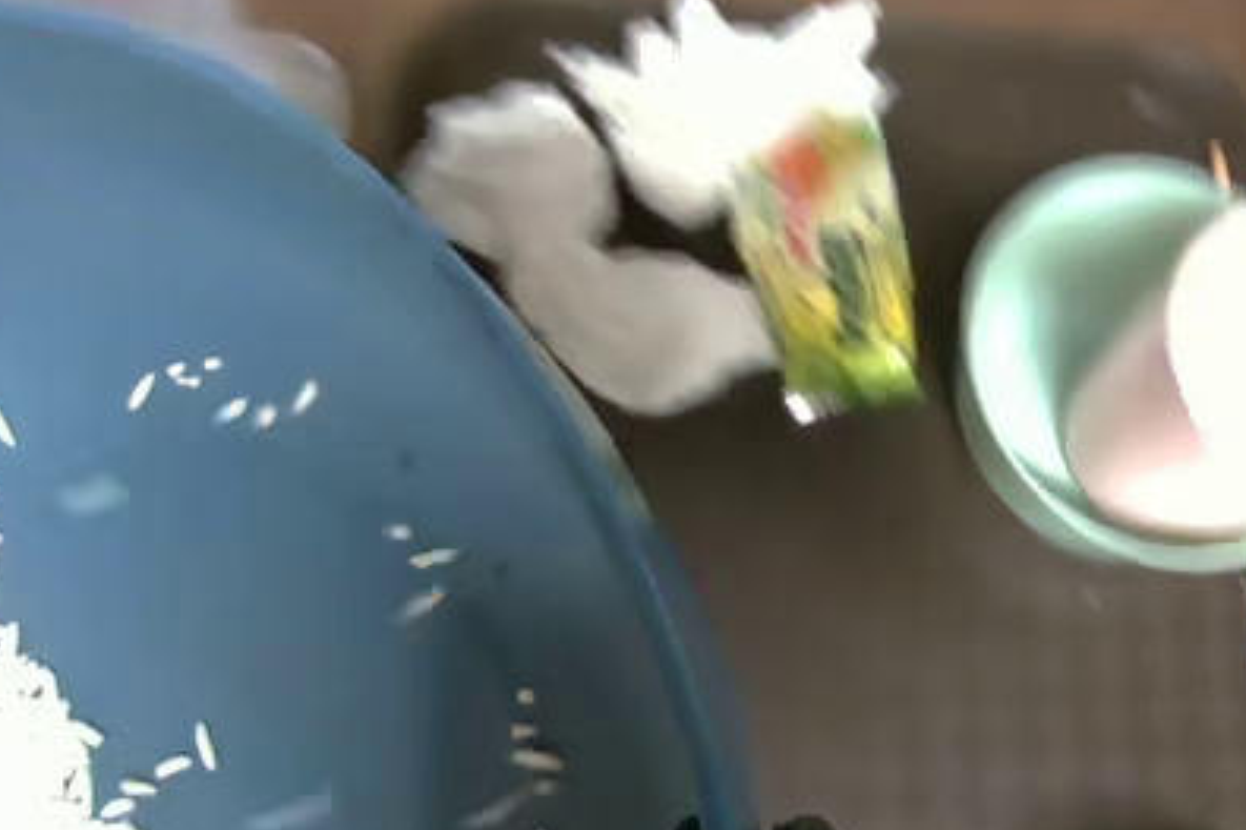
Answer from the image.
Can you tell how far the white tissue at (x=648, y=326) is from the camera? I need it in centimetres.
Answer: Approximately 30 cm.
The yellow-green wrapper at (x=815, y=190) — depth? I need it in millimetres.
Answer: Approximately 332 mm.
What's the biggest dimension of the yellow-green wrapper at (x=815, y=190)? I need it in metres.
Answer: Approximately 0.09 m.
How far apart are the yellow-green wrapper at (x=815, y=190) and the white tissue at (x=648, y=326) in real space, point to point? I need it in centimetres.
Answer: Approximately 8 cm.
